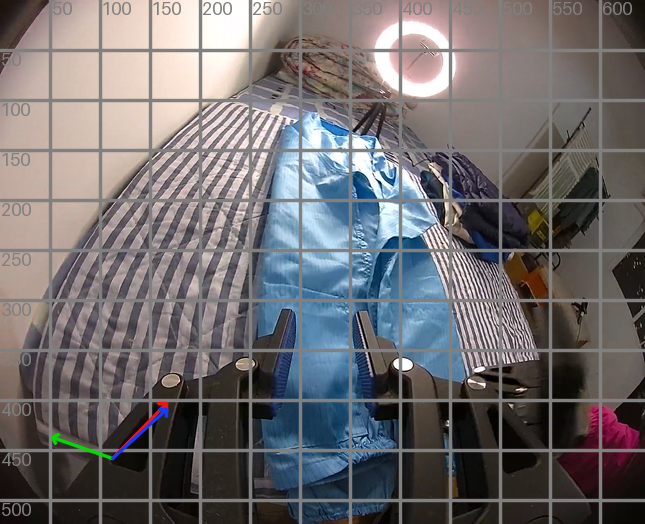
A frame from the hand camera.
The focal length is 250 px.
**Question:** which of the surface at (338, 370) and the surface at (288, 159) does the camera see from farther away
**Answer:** When the surface at (338, 370) and the surface at (288, 159) are compared by camera distance, the farther is the surface at (288, 159).

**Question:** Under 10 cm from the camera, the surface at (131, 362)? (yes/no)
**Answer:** No.

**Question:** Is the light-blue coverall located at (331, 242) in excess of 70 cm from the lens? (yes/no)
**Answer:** No.

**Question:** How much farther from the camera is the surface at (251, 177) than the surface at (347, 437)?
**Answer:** The depth of the surface at (251, 177) exceeds that of the surface at (347, 437) by 18.2 cm.

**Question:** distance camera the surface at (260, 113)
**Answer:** The estimated depth of the surface at (260, 113) from the camera is 54.9 cm.

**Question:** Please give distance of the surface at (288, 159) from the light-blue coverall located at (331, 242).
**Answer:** Measured in 3D, the distance from the surface at (288, 159) to the light-blue coverall located at (331, 242) is 17.8 cm.

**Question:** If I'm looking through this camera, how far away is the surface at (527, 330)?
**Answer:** The distance between the lens and the surface at (527, 330) is 47.7 cm.

